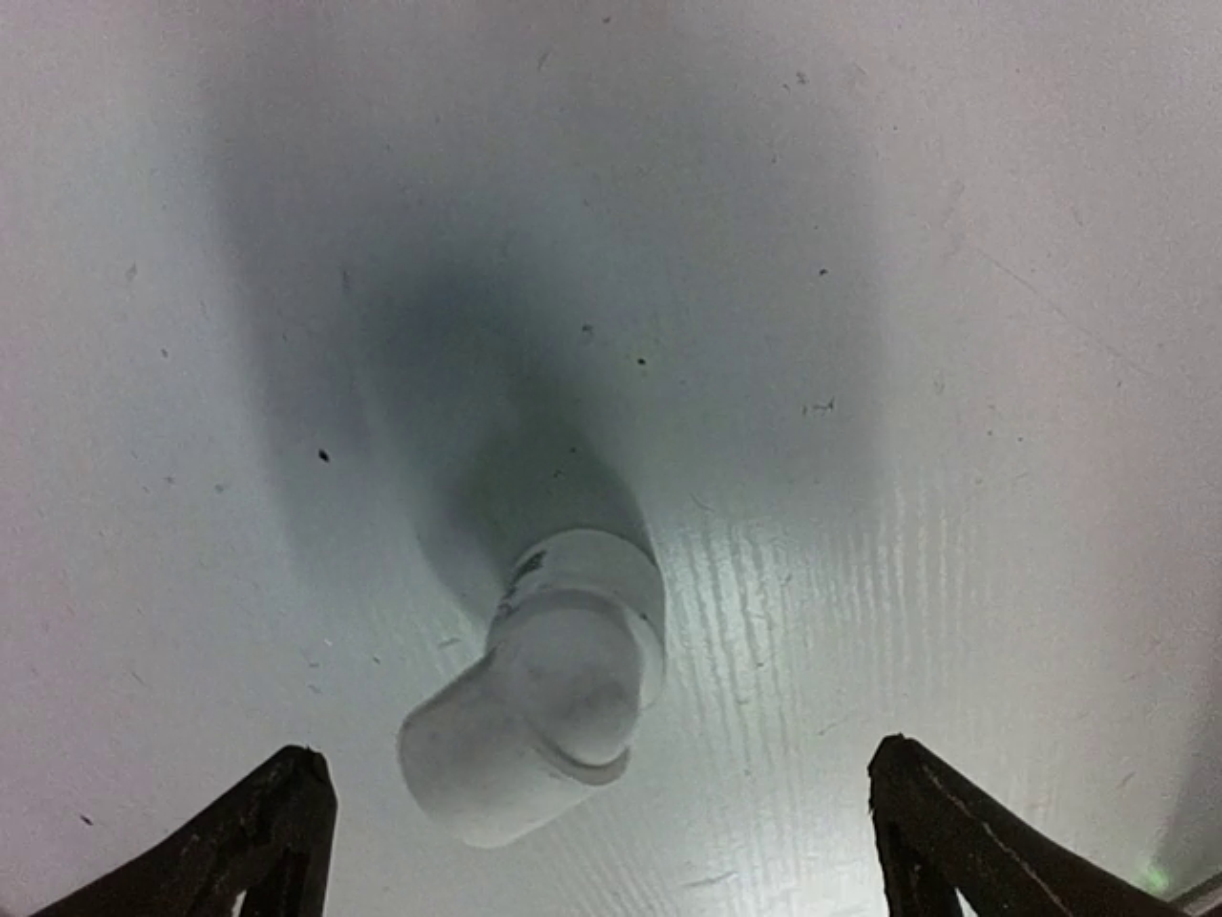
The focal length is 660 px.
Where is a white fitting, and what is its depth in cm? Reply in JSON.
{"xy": [527, 734], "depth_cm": 10.1}
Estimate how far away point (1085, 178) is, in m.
0.117
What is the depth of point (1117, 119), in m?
0.112
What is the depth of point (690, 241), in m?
0.130
